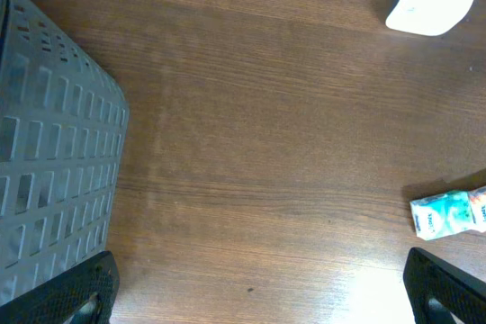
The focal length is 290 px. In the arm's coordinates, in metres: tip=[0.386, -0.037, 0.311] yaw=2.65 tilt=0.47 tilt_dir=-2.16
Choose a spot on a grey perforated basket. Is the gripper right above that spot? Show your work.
Grey perforated basket: pixel (53, 107)
Where the gripper would land: (251, 189)
Offset right in the image: about -0.150 m
Offset up in the image: about 0.075 m
Image right, in the arm's axes = (cos(yaw), sin(yaw)) = (cos(2.65), sin(2.65)) = (-0.882, 0.472)
Image up, in the arm's axes = (-sin(yaw), cos(yaw)) = (-0.472, -0.882)
Move = offset right * image right + offset up * image up = -0.150 * (-0.882, 0.472) + 0.075 * (-0.472, -0.882) = (0.097, -0.137) m
Goal = tip + move = (0.386, -0.037) + (0.097, -0.137) = (0.483, -0.174) m
Distance to move = sqrt(0.097^2 + (-0.137)^2) = 0.168 m
Lined up (within 0.02 m)? 0.168 >= 0.02, so no
